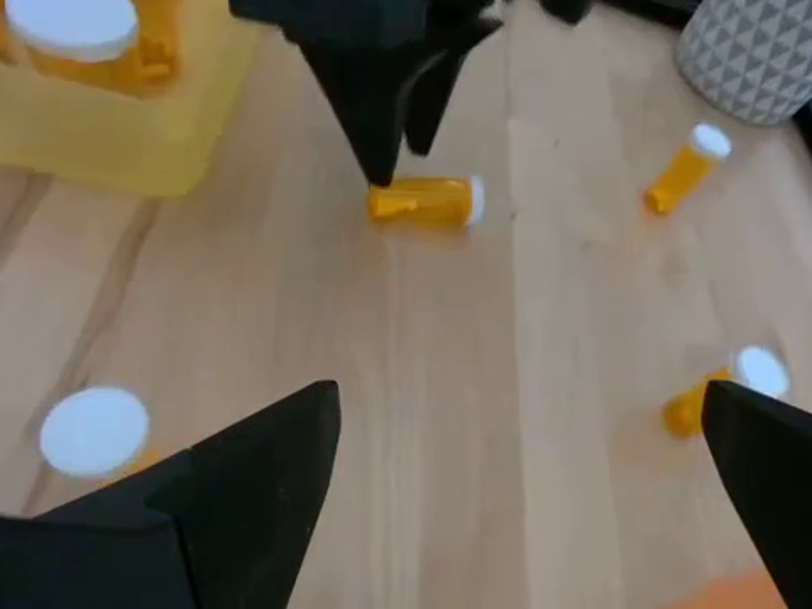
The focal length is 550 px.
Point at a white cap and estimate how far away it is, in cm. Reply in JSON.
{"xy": [95, 430], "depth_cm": 15.5}
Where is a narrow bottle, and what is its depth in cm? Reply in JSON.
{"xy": [80, 34], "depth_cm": 21.9}
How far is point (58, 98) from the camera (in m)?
0.214
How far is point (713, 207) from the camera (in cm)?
40.8
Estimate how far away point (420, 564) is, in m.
0.220
